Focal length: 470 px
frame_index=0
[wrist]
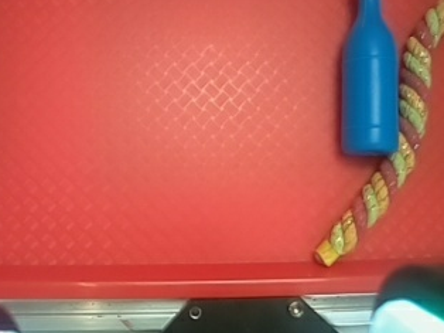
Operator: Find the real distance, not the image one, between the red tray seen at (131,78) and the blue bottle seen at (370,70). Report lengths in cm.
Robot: 14.3
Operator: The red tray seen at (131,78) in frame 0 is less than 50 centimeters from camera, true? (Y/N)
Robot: Y
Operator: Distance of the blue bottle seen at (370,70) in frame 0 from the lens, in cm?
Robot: 27.0
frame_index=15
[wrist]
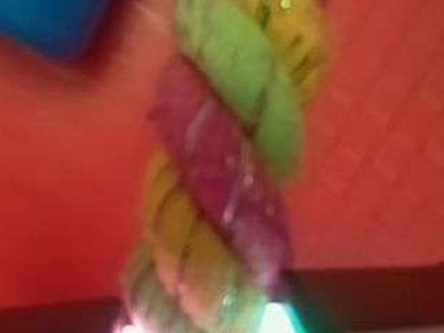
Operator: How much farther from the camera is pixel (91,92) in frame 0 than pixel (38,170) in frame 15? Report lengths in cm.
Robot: 19.4
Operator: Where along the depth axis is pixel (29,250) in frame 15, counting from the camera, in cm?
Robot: 9.6
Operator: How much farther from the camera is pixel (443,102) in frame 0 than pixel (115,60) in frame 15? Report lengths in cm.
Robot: 20.1
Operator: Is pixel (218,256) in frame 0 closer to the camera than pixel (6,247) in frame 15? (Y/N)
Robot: N
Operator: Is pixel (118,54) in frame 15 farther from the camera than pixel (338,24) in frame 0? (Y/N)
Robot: N
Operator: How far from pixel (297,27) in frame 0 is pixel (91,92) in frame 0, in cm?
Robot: 13.7
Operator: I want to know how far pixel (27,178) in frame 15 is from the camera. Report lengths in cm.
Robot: 9.5
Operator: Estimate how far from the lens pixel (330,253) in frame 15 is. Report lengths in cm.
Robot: 10.5
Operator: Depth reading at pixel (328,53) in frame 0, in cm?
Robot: 29.6
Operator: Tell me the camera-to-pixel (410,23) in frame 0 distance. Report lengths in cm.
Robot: 30.0
